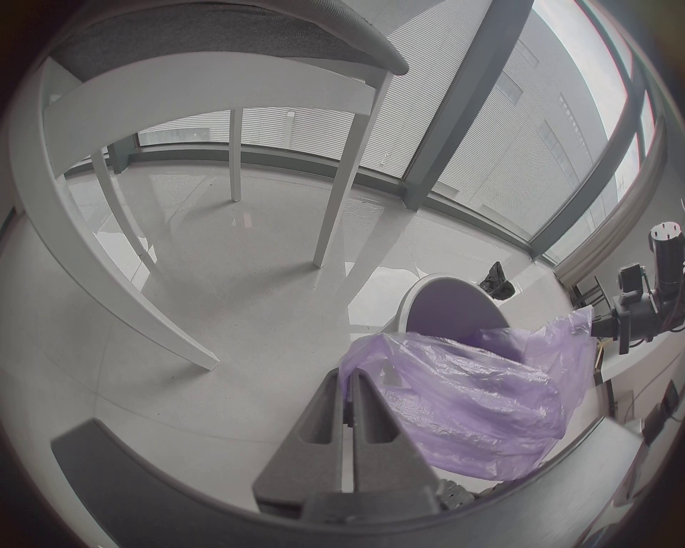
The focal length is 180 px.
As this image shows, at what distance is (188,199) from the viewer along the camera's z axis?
47.5cm

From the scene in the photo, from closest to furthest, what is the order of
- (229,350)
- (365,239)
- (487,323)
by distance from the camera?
(487,323)
(229,350)
(365,239)

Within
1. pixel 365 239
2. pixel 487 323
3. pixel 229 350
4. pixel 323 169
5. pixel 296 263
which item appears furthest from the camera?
pixel 323 169

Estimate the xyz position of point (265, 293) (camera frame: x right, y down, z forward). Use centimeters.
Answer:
(-17.4, 4.0, 39.3)

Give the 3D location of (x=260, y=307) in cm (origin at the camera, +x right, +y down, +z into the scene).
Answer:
(-17.7, 6.9, 37.0)

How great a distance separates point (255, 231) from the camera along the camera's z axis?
0.48 m

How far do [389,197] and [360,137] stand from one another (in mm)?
654

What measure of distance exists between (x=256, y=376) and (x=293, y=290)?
0.651 ft

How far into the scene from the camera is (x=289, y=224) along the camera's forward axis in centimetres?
53.7

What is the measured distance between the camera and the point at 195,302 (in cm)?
32.8

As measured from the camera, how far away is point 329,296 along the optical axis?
43.7cm

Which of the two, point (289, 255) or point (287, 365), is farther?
point (289, 255)

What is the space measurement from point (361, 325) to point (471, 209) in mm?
1093

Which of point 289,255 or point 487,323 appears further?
point 289,255

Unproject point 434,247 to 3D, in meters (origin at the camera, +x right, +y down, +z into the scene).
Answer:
(0.370, -0.114, 0.702)

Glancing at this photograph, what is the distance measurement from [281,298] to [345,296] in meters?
0.15

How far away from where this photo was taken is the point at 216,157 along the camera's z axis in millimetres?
619

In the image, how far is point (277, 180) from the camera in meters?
0.66

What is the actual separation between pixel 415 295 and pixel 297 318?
11.27 inches

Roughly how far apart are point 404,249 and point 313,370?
489 millimetres

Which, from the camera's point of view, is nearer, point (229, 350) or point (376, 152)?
point (229, 350)

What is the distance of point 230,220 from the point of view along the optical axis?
18.89 inches

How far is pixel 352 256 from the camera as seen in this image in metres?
0.54
